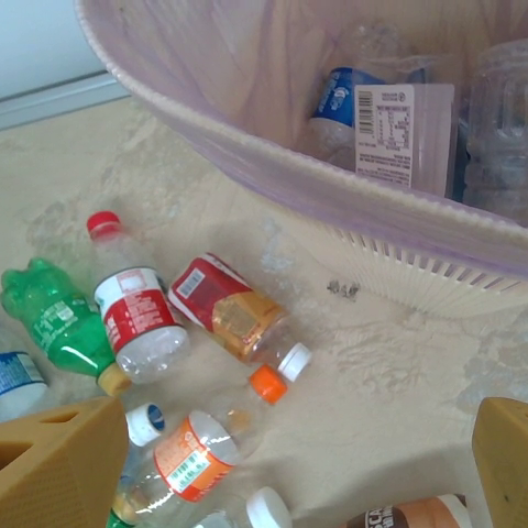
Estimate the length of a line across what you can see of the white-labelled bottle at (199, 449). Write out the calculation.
Actual size: about 5.3 cm
Endpoints: (177, 428), (225, 474)
Size in the image = sqrt((225 - 177)^2 + (474 - 428)^2) = 66 px
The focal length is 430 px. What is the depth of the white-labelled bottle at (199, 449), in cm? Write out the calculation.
Depth = focal length * actual size / size in the image = 430 * 5.3 / 66 = 34.5 cm
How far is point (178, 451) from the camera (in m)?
0.335
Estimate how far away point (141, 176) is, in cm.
47.4
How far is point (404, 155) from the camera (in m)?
0.292
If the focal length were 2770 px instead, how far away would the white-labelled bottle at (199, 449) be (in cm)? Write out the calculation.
Depth = focal length * actual size / size in the image = 2770 * 5.3 / 66 = 222.4 cm
